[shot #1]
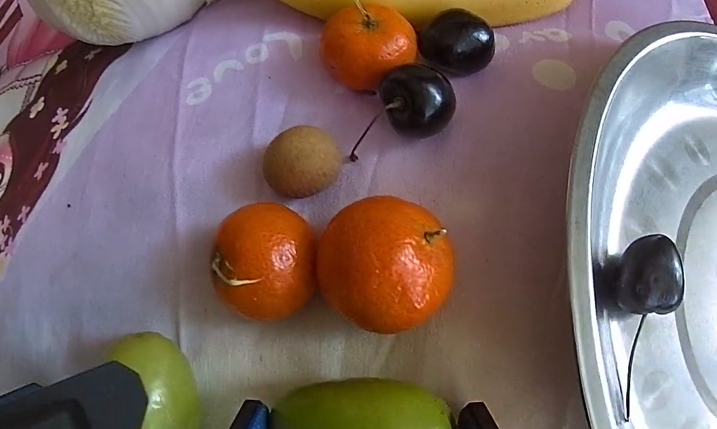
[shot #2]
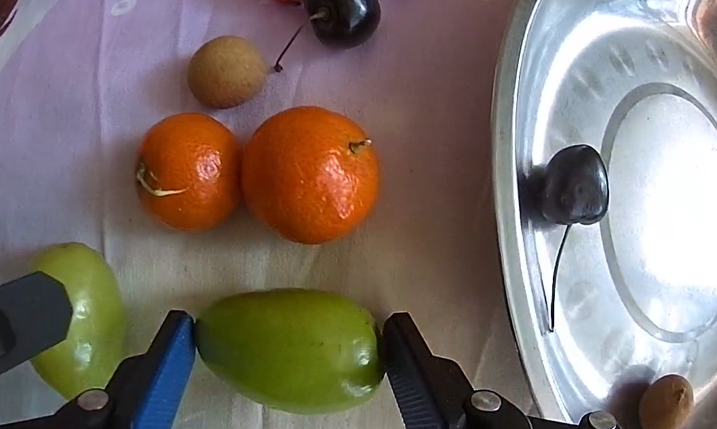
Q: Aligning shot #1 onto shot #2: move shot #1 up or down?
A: up
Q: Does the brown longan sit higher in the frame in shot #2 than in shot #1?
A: yes
